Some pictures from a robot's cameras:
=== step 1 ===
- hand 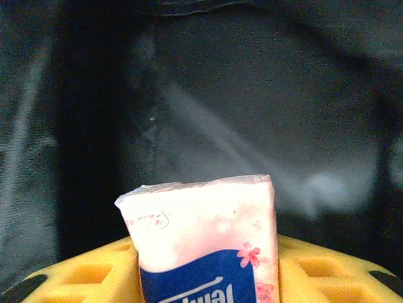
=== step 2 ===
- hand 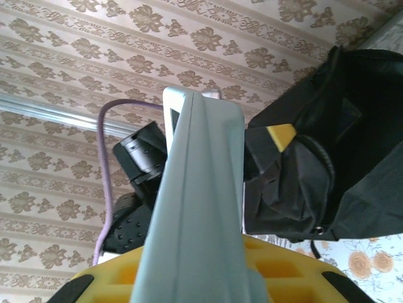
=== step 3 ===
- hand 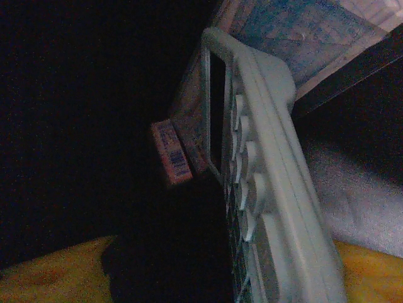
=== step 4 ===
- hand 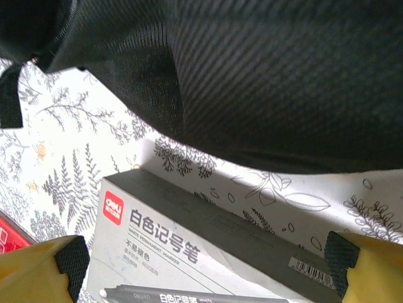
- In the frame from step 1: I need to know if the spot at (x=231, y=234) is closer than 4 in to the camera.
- yes
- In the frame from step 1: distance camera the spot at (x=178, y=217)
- around 2.9 in
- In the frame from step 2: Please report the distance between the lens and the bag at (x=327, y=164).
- around 13.1 in
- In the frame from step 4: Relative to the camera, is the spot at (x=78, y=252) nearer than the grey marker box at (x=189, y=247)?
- yes
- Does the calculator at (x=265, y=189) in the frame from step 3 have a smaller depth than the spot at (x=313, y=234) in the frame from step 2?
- yes
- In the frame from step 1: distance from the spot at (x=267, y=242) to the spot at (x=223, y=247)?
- around 0.5 in
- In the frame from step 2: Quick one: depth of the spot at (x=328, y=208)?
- around 14.3 in
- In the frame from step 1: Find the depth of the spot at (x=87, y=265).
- around 2.8 in
